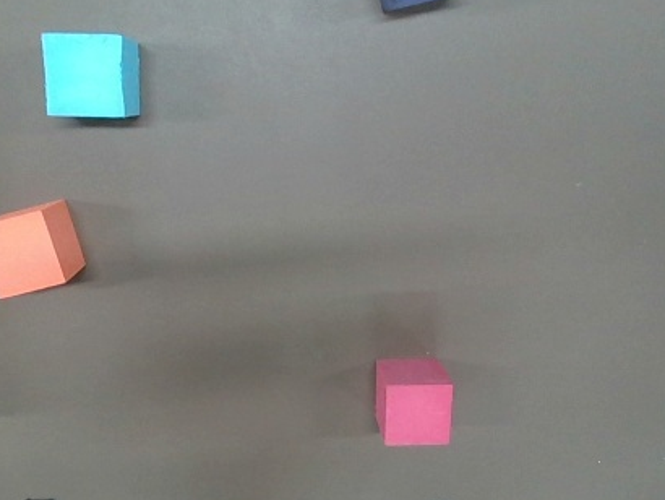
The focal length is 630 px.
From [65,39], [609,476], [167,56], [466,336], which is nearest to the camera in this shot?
[65,39]

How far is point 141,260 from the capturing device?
1.833 ft

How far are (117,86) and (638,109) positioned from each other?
0.44 m

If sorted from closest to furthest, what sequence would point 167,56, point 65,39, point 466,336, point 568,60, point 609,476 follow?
point 65,39 → point 167,56 → point 568,60 → point 466,336 → point 609,476

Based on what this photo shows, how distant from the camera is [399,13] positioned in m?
0.53

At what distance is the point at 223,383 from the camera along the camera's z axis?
593 mm

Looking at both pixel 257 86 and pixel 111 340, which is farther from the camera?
pixel 111 340

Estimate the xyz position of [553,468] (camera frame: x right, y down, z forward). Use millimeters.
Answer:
(225, 223, 647)

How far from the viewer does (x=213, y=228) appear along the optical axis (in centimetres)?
55.8

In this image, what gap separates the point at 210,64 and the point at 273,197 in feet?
0.41

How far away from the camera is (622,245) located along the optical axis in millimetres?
598

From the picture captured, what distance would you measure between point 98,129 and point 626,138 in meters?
0.46

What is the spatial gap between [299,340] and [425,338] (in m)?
0.12

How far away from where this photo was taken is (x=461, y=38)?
1.779 feet

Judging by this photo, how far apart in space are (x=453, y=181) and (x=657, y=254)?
20.8 cm

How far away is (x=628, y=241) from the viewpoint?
59.8 centimetres

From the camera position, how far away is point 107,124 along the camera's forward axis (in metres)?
0.53

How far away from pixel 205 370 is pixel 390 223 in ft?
0.73

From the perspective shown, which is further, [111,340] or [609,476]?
[609,476]

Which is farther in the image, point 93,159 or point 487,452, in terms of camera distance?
point 487,452

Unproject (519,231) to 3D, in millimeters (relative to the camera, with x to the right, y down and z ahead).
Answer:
(169, -16, 586)

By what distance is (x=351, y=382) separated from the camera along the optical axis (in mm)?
605

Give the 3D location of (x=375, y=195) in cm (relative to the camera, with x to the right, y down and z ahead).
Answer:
(3.7, -4.8, 56.6)
